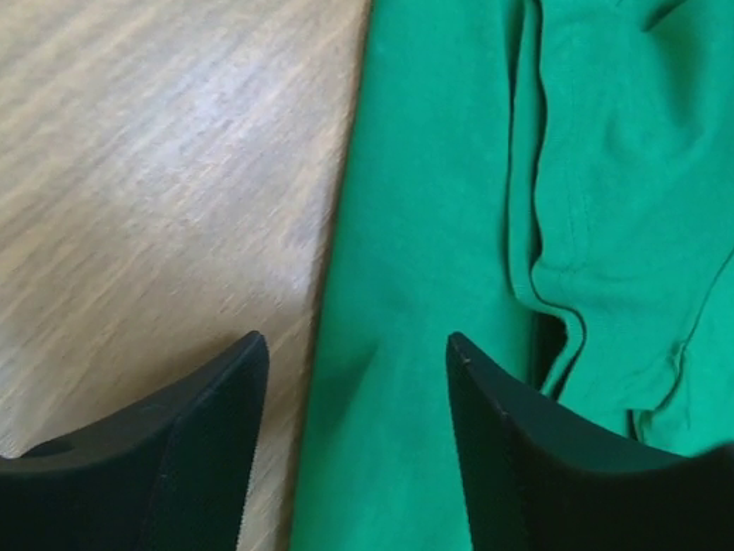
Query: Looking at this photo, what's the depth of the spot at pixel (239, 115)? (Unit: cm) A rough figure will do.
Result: 15
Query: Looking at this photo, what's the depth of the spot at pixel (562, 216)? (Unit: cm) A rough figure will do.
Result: 19
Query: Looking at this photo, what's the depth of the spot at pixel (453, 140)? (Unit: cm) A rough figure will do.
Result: 17
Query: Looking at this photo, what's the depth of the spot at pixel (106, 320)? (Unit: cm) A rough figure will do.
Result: 14
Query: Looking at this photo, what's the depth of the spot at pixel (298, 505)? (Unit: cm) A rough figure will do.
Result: 16
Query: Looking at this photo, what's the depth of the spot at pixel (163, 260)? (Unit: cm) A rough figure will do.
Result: 14
